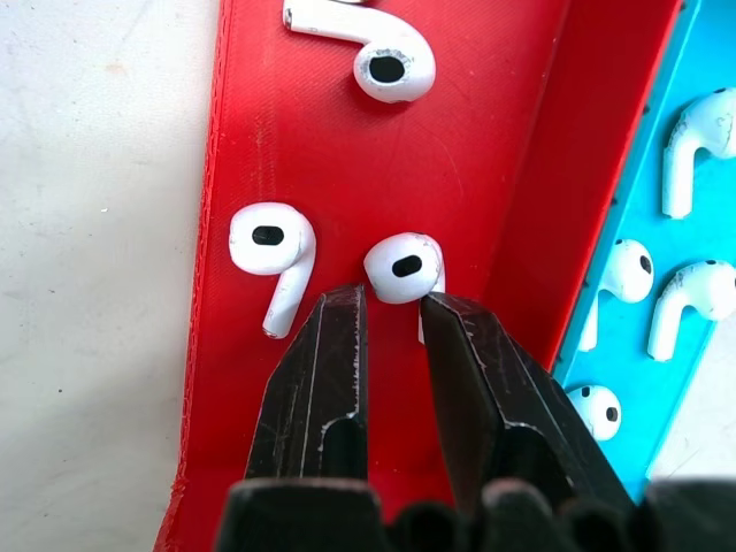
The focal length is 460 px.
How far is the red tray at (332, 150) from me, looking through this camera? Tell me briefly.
97 mm, roughly.
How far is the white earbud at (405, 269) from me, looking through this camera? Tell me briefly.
98 mm, roughly.
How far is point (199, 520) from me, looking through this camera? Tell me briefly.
101 mm, roughly.
